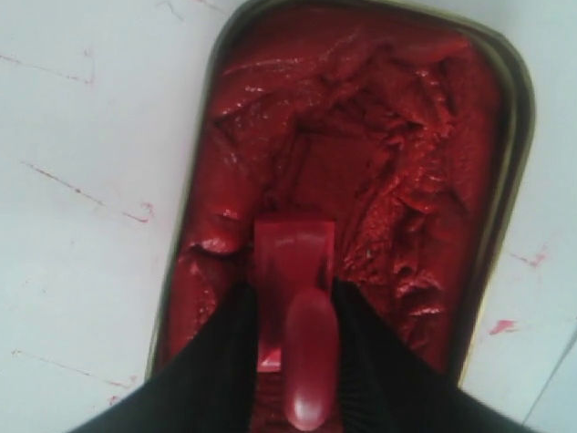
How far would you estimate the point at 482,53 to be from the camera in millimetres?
123

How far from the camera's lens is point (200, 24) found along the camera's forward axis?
0.426ft

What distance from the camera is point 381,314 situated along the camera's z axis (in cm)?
13.4

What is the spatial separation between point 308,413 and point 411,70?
91 millimetres

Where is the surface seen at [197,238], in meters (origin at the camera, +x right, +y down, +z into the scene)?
(-0.026, 0.006, 0.127)

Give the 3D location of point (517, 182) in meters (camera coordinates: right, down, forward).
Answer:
(0.069, -0.010, 0.136)

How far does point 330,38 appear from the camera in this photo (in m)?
0.12

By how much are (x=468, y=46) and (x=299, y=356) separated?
0.306 feet

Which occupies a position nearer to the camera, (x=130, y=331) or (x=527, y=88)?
(x=527, y=88)

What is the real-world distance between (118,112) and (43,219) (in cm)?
4.1

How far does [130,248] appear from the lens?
0.468 ft

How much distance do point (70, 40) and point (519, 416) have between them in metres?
0.19

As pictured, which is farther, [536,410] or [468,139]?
[536,410]

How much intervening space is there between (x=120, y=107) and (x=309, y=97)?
0.06 metres

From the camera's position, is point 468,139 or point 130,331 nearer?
point 468,139

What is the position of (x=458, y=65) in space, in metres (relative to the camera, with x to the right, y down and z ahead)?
(0.047, -0.042, 0.123)

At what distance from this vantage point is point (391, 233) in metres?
0.13

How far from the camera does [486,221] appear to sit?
132mm

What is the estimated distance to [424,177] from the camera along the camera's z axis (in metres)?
0.13

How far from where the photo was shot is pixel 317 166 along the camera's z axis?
12.7cm

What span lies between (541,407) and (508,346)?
25 mm
